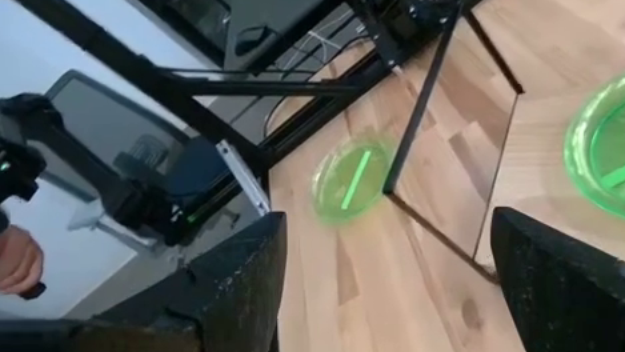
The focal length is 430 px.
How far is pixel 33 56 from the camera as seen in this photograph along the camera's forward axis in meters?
2.750

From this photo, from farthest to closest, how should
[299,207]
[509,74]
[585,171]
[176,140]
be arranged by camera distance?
[176,140], [299,207], [509,74], [585,171]

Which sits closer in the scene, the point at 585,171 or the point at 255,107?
the point at 585,171

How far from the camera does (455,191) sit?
1.655ft

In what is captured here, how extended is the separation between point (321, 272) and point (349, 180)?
5.69 inches

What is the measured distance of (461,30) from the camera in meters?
0.660

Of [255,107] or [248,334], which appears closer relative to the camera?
[248,334]

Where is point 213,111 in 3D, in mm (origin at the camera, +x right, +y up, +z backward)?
(-173, 116, -781)

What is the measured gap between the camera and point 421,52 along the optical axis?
2.310 ft

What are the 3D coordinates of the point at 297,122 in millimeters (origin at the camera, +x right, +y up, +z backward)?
(-26, 104, -832)

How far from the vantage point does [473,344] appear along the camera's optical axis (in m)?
0.396

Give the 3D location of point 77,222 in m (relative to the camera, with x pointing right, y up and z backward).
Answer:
(-0.898, -0.174, -1.748)

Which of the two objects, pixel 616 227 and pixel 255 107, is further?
pixel 255 107

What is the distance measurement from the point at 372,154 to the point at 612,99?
0.344 meters

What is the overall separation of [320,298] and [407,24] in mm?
448

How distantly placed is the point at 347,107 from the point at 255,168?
8.38 inches

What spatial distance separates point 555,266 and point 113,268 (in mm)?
3581

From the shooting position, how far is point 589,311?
0.065m

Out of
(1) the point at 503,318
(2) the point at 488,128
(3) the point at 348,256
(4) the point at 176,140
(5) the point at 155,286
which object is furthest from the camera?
(4) the point at 176,140

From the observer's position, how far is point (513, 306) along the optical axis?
0.300 ft

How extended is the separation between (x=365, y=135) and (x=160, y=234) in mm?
492

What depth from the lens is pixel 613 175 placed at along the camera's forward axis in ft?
1.106

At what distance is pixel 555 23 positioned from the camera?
0.532 meters
